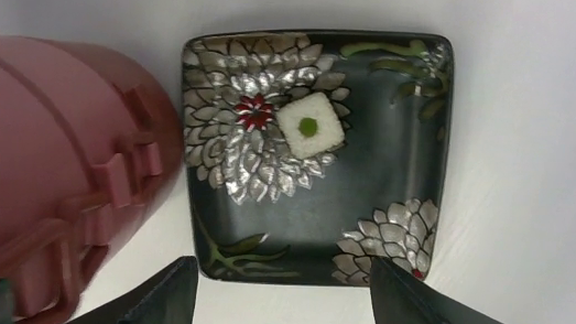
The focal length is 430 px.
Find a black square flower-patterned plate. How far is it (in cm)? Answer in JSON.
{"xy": [294, 228], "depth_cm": 35.7}
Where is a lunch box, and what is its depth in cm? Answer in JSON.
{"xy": [30, 184], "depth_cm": 15.4}
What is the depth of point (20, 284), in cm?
13.4
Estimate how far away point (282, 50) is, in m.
0.303
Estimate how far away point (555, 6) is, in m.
0.298
